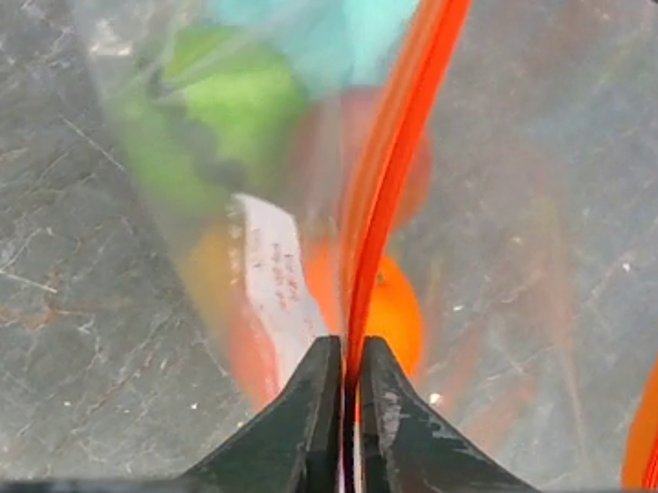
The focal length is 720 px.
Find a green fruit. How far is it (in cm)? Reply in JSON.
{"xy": [208, 121], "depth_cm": 38.9}
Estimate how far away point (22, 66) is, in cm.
37.4
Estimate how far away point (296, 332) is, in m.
0.382
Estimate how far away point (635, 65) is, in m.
0.488
